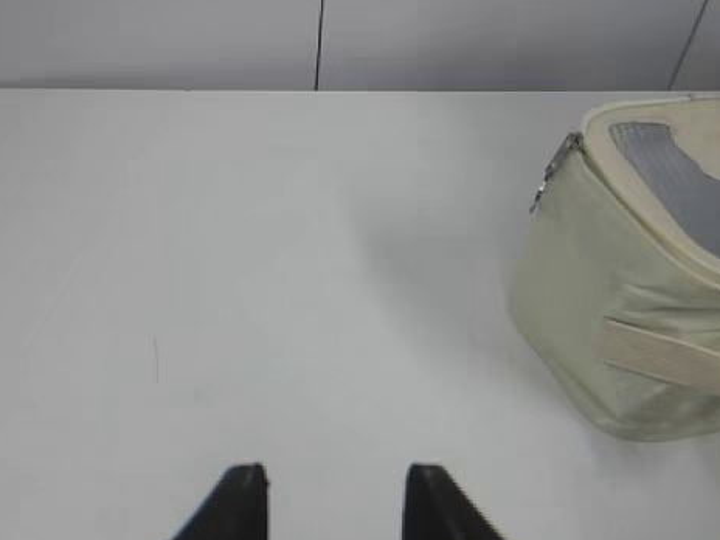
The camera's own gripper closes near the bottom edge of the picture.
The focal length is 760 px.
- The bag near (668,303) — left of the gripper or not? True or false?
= False
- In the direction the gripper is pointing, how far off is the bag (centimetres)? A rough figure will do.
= 25
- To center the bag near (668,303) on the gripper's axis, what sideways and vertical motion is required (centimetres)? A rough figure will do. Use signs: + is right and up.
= 16, -5
